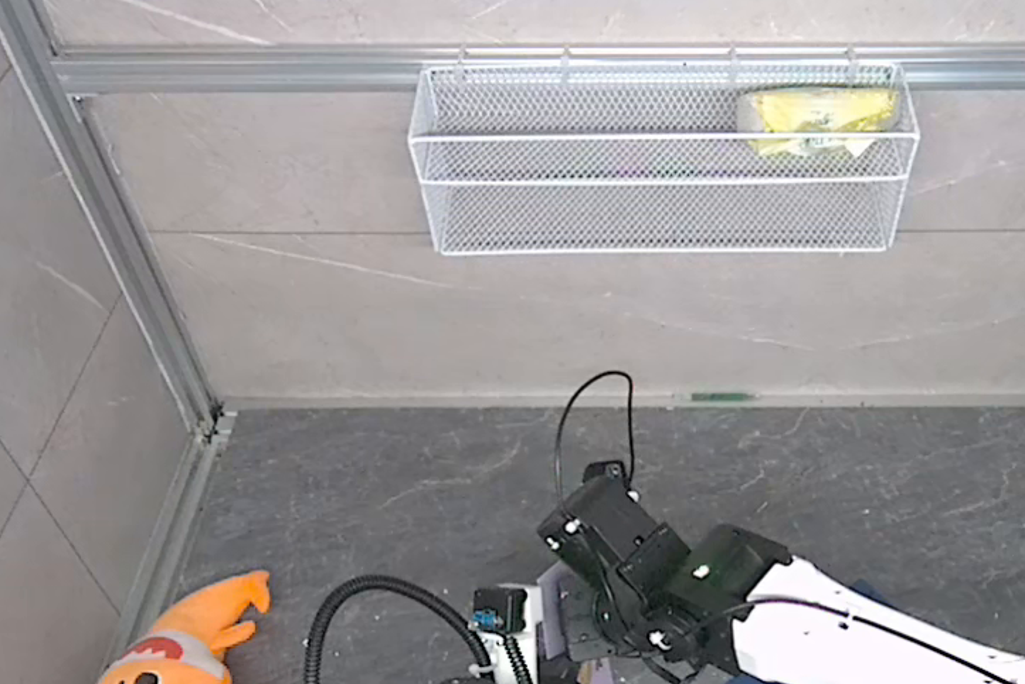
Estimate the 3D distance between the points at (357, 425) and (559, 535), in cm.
62.1
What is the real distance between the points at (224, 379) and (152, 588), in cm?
26.8
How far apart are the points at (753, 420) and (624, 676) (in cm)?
37.3
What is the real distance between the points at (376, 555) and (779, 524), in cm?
43.3
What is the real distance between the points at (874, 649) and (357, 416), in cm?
82.9
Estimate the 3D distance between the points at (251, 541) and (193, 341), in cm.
27.0
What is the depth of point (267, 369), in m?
1.23
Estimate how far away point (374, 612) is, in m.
1.04
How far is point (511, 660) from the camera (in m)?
0.69
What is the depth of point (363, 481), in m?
1.16
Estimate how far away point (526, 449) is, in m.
1.20
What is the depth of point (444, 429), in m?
1.22
